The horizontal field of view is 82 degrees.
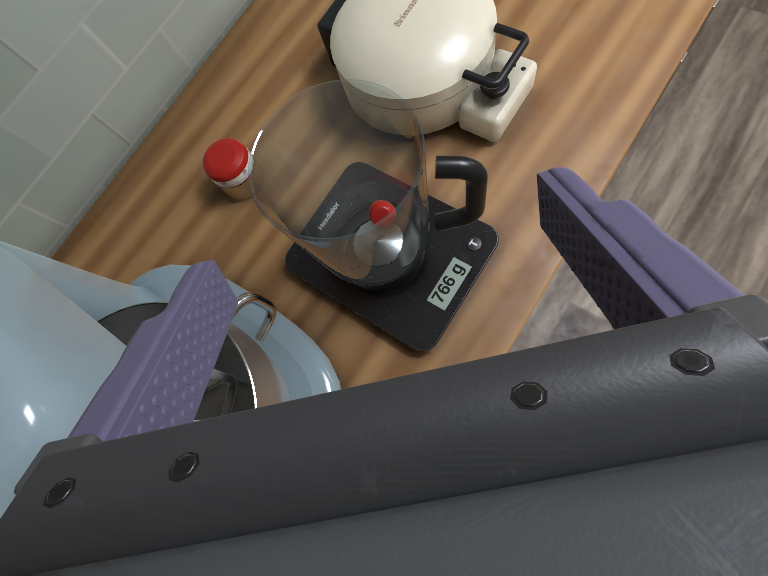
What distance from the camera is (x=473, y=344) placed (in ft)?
1.634

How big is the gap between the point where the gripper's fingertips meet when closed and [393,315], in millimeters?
357

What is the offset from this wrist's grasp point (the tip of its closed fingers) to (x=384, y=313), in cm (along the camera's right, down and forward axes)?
(0.3, 4.5, 35.6)

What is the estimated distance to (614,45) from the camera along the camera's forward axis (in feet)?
1.866

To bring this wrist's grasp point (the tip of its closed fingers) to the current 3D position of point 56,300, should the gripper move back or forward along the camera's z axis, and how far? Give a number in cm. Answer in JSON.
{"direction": "forward", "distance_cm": 14.1}

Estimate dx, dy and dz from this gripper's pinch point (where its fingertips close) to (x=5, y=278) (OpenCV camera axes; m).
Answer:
(-0.232, 0.010, 0.120)

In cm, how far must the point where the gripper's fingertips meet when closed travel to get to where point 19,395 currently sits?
17.4

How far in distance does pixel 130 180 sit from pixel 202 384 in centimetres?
64.4

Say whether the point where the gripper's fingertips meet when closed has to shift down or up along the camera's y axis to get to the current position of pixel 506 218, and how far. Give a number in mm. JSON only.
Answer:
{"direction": "up", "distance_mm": 68}

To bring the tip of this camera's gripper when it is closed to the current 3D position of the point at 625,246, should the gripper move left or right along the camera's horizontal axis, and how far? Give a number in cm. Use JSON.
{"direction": "right", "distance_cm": 5.7}

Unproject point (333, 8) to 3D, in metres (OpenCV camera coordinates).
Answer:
(-0.066, -0.364, 0.572)

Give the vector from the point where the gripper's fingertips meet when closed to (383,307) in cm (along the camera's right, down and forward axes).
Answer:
(0.2, 3.8, 35.8)

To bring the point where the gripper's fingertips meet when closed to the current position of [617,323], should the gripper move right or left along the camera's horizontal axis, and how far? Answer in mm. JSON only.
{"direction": "right", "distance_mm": 57}

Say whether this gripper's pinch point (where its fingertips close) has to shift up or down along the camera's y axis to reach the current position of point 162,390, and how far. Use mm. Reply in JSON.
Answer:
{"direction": "down", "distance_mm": 41}

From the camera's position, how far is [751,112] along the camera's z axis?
1.435 m

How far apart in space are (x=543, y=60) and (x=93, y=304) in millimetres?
602

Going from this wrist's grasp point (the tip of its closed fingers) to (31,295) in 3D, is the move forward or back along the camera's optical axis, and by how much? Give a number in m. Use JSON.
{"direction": "forward", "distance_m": 0.120}

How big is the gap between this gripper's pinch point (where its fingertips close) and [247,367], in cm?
22.4

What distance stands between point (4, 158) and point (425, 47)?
518 mm

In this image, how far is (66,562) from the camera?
2.29 inches
